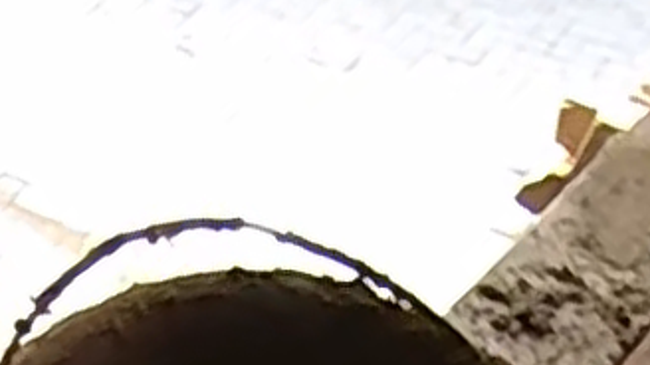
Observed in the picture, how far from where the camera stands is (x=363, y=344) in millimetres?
477

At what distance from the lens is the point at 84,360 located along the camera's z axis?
42.7 cm

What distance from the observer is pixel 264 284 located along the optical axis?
18.39 inches

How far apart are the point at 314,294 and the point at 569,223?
540mm

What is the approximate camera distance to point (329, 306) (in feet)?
1.545

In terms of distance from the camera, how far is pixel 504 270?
0.928m

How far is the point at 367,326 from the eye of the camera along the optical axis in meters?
0.477

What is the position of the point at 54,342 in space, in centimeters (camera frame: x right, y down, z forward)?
(-9.1, 5.4, 41.8)

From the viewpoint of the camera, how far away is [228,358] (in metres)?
0.466

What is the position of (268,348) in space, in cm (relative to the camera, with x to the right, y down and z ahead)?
(-2.1, 6.2, 47.0)

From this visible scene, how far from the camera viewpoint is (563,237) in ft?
3.176

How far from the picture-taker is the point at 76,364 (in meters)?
0.423

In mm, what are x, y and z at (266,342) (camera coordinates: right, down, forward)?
(-22, 60, 469)
